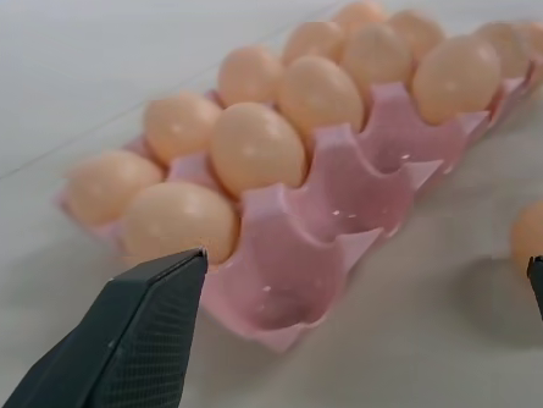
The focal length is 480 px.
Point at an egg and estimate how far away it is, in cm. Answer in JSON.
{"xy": [455, 81], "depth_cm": 21.3}
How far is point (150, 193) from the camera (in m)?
0.164
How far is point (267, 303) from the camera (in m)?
0.176
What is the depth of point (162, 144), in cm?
20.2
